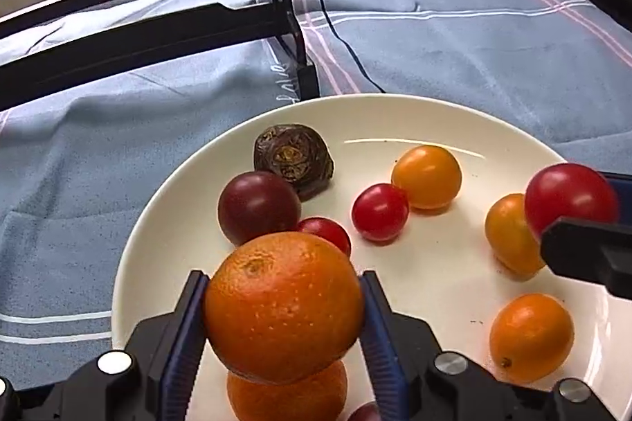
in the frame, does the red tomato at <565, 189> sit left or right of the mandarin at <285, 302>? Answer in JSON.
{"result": "right"}
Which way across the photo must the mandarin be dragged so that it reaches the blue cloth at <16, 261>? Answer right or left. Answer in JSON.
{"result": "left"}
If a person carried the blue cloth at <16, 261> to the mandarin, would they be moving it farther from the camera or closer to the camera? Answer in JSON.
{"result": "closer"}
